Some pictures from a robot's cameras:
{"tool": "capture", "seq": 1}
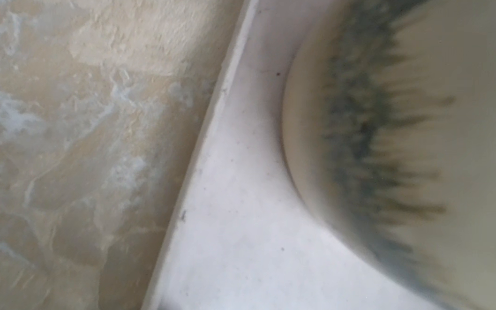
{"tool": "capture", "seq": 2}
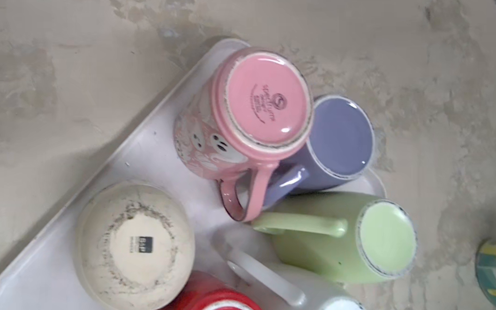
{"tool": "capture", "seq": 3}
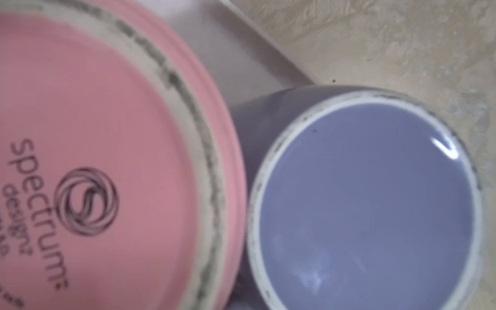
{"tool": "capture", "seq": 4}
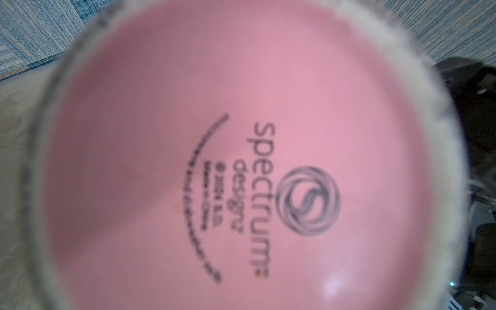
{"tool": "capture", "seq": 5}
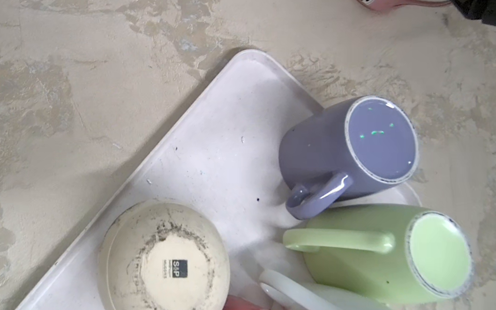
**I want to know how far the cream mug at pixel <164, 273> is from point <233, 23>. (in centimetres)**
~29.6 centimetres

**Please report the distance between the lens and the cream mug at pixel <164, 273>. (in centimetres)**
~19.8 centimetres

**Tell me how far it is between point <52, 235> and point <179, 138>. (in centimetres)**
~15.1 centimetres

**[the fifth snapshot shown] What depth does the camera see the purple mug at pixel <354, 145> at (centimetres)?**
~29.7 centimetres

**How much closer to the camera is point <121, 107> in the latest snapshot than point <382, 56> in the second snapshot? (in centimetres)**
19.6 centimetres

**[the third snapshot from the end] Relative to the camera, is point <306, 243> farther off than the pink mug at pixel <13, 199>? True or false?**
True

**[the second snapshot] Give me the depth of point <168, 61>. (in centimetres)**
~35.0 centimetres

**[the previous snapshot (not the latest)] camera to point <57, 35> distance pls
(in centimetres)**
~35.6 centimetres

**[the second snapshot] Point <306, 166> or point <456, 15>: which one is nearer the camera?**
Point <306, 166>

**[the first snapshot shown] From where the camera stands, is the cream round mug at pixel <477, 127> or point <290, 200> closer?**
The cream round mug at pixel <477, 127>

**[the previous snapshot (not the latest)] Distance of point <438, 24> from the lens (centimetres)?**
~44.8 centimetres

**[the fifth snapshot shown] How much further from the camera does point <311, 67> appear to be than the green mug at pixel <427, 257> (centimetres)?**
~14.8 centimetres

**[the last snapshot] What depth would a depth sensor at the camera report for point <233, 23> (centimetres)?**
~39.2 centimetres

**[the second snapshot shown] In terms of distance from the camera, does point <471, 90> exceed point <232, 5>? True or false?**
True

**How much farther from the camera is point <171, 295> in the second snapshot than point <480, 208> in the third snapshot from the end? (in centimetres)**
10.9 centimetres

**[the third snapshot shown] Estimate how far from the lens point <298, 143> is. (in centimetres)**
~9.7 centimetres

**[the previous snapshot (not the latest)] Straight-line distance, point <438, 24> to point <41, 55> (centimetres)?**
~93.8 centimetres

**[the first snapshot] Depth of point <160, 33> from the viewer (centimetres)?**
~10.0 centimetres

